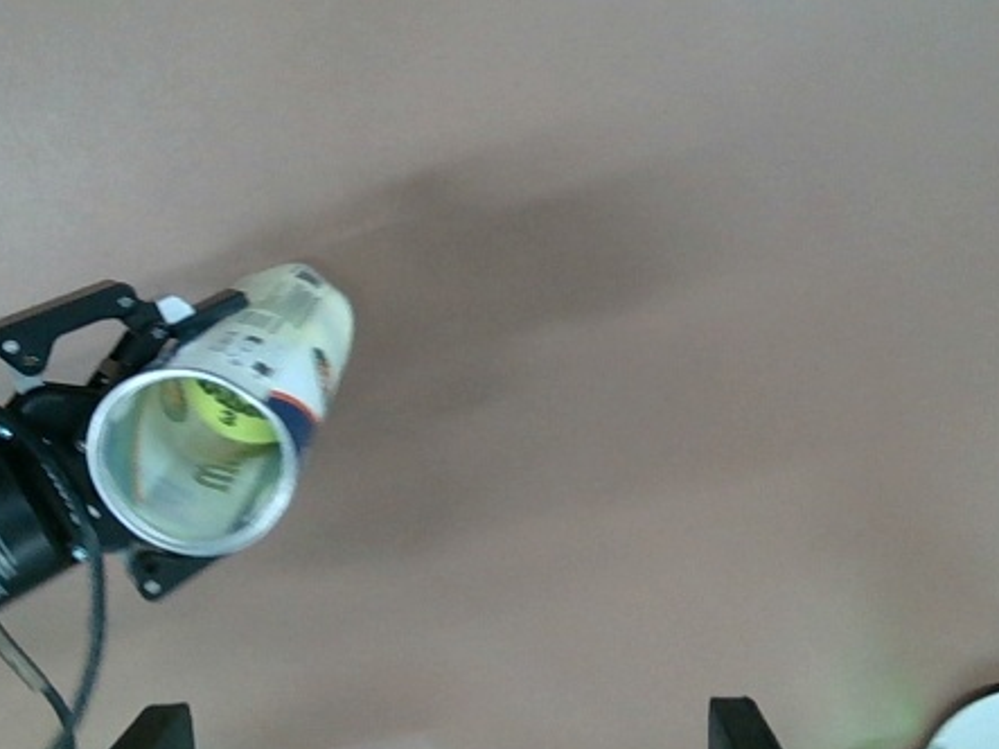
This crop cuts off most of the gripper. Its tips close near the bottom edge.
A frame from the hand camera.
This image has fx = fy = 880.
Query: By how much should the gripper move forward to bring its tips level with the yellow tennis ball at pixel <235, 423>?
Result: 23.5 cm
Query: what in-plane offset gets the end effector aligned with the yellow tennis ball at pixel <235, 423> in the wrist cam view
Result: left by 11.1 cm / up by 2.2 cm
